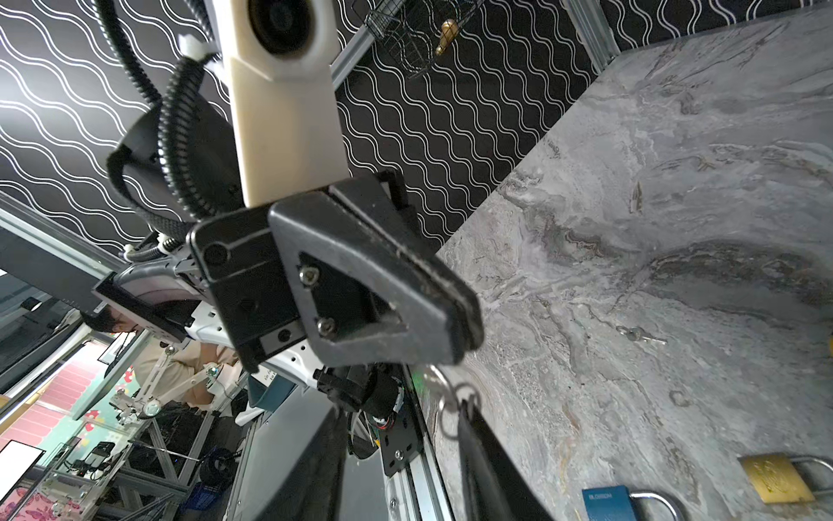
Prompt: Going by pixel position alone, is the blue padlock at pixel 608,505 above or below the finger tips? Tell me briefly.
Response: The blue padlock at pixel 608,505 appears below the finger tips in the picture.

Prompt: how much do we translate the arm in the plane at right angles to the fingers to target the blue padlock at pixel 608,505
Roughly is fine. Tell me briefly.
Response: It needs 17cm to the right and 19cm down.

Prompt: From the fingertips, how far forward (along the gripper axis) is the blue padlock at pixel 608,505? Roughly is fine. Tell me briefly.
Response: 6cm in the pointing direction.

